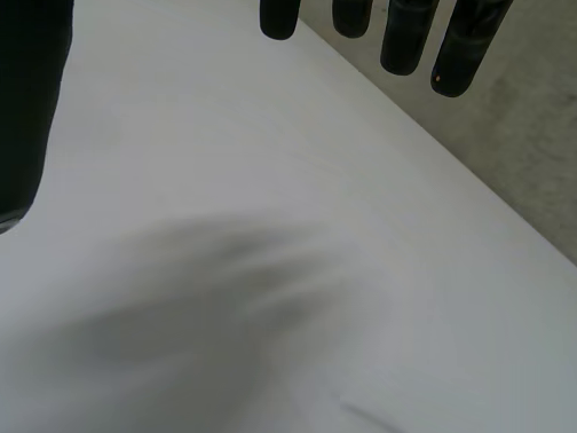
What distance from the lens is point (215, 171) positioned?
11.86 inches

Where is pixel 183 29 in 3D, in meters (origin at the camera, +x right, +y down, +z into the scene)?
(-0.111, -0.198, 0.463)

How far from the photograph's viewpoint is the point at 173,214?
0.249 meters

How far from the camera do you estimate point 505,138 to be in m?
0.645

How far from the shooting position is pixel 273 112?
0.423 meters

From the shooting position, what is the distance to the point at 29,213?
0.651 ft

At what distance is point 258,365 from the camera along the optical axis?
0.209 meters

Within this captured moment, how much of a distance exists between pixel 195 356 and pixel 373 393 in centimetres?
9.7

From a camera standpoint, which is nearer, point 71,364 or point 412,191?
point 71,364

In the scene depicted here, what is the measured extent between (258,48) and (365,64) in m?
0.280

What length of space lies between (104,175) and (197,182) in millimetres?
59

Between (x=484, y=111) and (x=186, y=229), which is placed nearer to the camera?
(x=186, y=229)

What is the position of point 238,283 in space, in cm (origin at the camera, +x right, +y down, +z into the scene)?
(-2.6, 3.5, 23.9)

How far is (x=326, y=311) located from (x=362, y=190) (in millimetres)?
167

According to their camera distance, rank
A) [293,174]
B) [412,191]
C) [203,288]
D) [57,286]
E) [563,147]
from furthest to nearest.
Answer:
1. [563,147]
2. [412,191]
3. [293,174]
4. [203,288]
5. [57,286]

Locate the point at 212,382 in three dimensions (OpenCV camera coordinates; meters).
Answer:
(-0.032, 0.069, 0.190)

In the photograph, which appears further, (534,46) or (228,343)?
(534,46)

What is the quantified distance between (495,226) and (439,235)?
156 mm

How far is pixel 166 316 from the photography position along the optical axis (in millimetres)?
200

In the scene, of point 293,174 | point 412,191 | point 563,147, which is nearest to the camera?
point 293,174

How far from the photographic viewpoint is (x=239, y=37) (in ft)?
1.781

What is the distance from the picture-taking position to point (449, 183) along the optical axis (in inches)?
22.20

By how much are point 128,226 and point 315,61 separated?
0.503 meters
